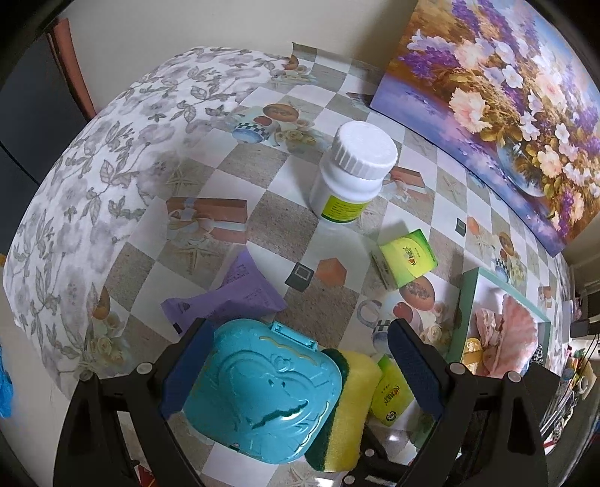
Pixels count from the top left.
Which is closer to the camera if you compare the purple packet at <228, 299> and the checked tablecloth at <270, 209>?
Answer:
The purple packet
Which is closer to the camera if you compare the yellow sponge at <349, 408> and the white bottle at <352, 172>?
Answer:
The yellow sponge
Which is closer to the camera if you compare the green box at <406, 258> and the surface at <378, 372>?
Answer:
The surface at <378, 372>
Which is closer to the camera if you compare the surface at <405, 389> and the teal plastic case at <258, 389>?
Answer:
The teal plastic case at <258, 389>
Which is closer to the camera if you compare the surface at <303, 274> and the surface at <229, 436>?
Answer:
The surface at <229, 436>
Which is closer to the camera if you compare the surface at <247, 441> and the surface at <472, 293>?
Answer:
The surface at <247, 441>
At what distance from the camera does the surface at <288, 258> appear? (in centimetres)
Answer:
22.4 centimetres
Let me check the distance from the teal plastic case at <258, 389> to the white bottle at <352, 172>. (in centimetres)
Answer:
15.5 centimetres
